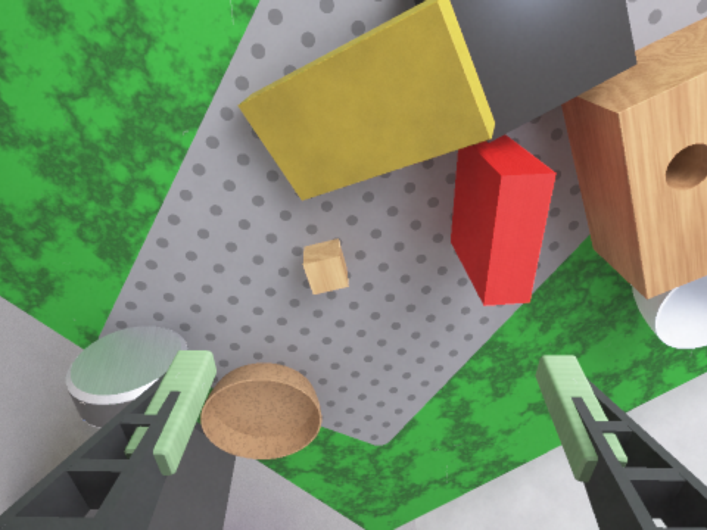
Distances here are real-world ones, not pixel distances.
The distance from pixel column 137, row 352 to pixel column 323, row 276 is 6.2in.
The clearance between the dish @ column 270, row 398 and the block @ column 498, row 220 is 7.3in.
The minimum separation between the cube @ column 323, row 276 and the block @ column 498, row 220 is 3.5in.
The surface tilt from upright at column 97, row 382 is 0 deg.
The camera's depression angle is 59 deg.
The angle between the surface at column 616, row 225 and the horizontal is 90 deg.
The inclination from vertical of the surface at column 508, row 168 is 1 deg.
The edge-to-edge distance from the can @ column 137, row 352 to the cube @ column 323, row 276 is 4.4in.
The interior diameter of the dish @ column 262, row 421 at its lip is 4.2in.
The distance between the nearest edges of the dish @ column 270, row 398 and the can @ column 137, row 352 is 1.2in.
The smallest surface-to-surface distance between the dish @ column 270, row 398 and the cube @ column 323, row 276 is 3.9in.
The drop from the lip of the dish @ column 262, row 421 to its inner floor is 0.9in.
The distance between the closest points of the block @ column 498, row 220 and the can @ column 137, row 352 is 8.9in.
